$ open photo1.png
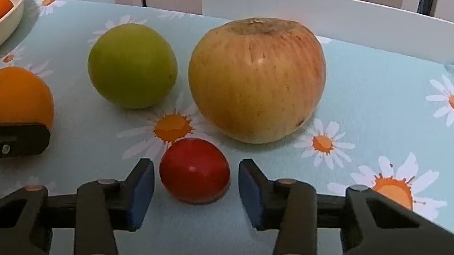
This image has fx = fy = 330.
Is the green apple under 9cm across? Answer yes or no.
Yes.
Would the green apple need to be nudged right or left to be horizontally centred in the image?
Right.
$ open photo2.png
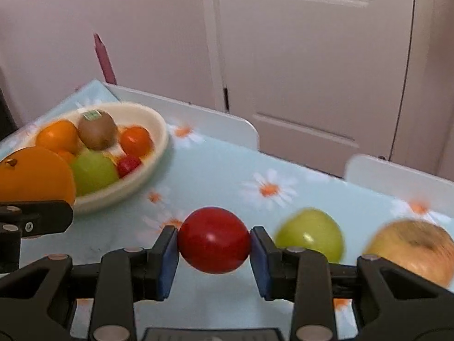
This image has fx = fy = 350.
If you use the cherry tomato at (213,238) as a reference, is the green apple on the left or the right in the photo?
Right.
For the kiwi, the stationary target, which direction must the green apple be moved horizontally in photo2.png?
Left.
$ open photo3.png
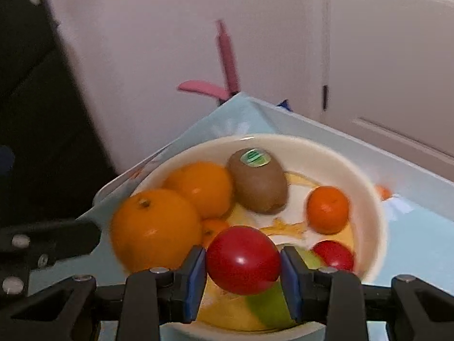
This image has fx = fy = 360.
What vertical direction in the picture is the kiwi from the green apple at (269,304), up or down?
Up.
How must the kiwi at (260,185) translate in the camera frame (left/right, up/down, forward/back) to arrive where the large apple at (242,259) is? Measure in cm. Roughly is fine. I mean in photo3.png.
Left by 2cm, down by 2cm and back by 15cm.
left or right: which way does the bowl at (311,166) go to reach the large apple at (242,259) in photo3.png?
Left.
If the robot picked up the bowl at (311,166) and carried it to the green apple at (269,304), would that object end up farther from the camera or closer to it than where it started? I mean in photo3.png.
Closer.
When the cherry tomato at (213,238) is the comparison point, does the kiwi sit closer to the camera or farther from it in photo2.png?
Farther.
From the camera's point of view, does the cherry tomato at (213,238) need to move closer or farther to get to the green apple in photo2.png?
Farther.
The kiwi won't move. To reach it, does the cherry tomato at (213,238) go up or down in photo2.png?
Up.
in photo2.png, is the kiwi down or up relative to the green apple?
Up.
